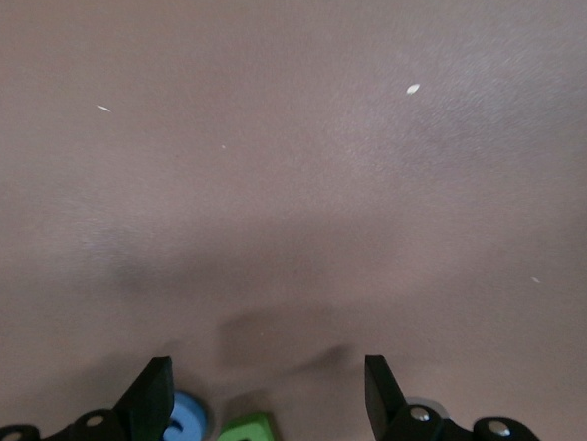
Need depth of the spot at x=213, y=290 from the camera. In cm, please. Looks like 17.3 cm.
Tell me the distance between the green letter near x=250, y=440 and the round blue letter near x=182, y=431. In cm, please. 3.1 cm or so.
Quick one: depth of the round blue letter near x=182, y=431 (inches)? 6.8 in.
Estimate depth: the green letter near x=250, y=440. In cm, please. Maybe 17.7 cm.
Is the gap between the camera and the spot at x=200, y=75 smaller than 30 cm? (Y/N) Y.
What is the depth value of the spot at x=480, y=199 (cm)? I'd estimate 16.4 cm.
